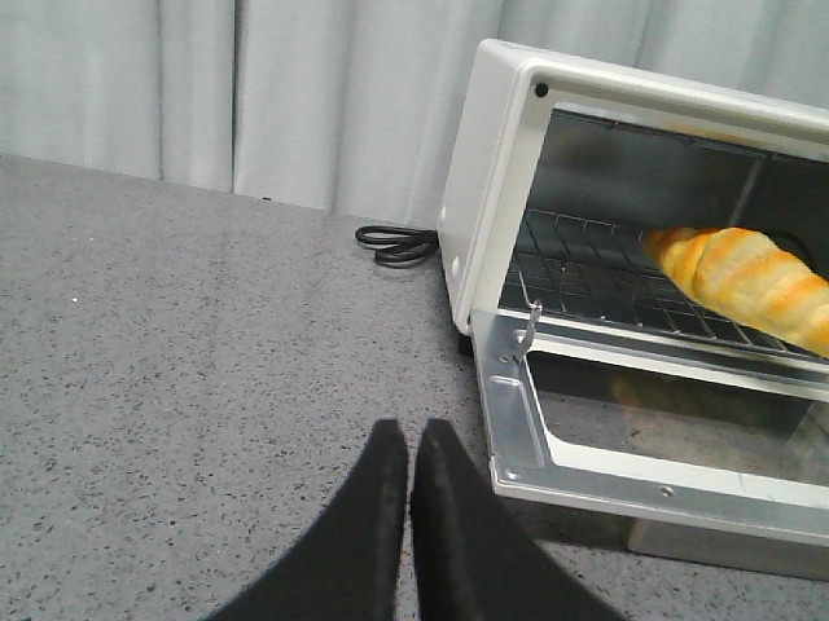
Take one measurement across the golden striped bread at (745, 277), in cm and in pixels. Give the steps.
Actual span ≈ 5.8 cm
Endpoints: (726, 317), (766, 237)
Span in the image = √((766 - 726)² + (317 - 237)²) = 89 px
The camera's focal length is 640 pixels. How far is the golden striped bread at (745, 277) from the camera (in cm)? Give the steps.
Distance = focal length × actual span / span in the image = 640 × 5.8 / 89 = 41.7 cm
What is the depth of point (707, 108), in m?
0.361
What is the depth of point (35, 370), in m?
0.347
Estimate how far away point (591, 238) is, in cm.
61.4
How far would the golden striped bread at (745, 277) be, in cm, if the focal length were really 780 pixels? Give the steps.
Distance = focal length × actual span / span in the image = 780 × 5.8 / 89 = 50.8 cm
